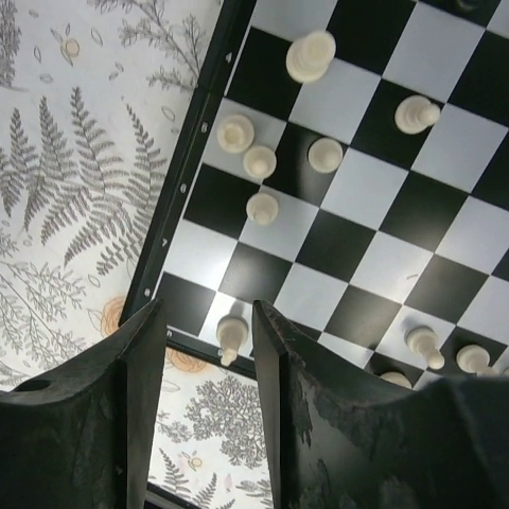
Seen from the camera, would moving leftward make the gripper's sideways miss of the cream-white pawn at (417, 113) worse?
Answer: yes
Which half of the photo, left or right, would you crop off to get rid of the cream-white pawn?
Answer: right
